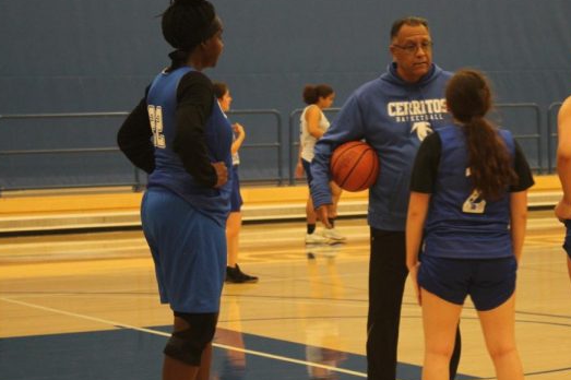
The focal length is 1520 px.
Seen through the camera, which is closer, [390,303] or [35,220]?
[390,303]

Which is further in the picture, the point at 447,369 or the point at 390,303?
the point at 390,303

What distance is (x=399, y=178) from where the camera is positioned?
7.59 metres

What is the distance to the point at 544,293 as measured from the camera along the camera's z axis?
12.8 metres

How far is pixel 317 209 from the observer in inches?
298

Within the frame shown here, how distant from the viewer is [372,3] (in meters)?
25.3

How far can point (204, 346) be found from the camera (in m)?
6.81

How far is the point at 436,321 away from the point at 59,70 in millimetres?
17304

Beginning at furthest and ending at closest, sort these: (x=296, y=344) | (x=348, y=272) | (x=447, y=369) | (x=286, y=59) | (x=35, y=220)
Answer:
1. (x=286, y=59)
2. (x=35, y=220)
3. (x=348, y=272)
4. (x=296, y=344)
5. (x=447, y=369)

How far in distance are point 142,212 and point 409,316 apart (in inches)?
196

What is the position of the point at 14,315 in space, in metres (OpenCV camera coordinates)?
(-2.14, 0.99, 12.16)

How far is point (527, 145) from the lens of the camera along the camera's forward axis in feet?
83.1

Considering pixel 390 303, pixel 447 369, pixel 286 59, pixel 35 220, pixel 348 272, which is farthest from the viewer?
pixel 286 59

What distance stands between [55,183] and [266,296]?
987 centimetres

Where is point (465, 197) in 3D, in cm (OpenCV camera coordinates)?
(76, 3, 643)

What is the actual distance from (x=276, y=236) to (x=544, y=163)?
7.30m

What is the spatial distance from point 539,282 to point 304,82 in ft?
38.2

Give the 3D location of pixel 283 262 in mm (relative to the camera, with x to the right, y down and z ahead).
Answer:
(-22, 756, 15892)

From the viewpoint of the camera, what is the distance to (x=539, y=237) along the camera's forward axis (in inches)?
719

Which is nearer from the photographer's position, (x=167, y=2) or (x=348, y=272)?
(x=348, y=272)

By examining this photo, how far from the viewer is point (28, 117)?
826 inches

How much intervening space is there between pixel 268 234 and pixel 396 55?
1212cm

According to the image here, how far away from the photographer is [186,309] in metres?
6.72
